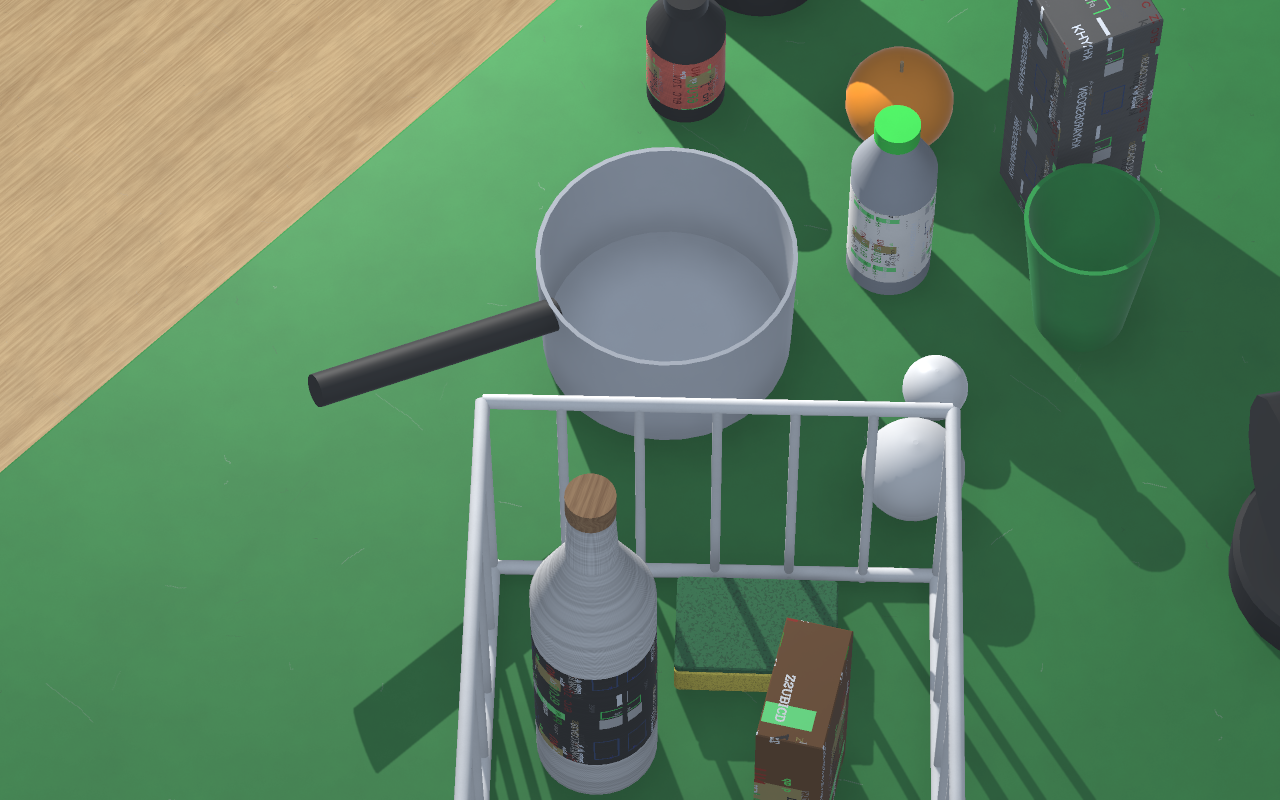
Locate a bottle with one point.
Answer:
(892, 205)

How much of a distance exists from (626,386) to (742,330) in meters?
0.12

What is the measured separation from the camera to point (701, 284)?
3092mm

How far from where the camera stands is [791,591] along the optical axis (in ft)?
9.63

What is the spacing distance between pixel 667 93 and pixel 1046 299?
1.015 ft

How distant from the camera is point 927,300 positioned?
121.62 inches

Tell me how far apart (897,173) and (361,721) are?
493 mm

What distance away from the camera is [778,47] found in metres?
3.20

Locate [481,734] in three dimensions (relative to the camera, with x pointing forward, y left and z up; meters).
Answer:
(2.871, 0.098, -0.207)

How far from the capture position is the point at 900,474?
294.9cm

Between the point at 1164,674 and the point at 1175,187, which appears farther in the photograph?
the point at 1175,187

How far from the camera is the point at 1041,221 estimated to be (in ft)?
9.94

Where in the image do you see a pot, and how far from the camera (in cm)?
(637, 294), 308.8 cm

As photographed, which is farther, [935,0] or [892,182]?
[935,0]

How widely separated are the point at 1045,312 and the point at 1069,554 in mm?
166

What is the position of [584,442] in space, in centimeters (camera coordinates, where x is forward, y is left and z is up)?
(303.2, 3.6, -2.8)

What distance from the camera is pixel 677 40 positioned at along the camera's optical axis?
309.7cm

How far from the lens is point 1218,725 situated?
9.576ft
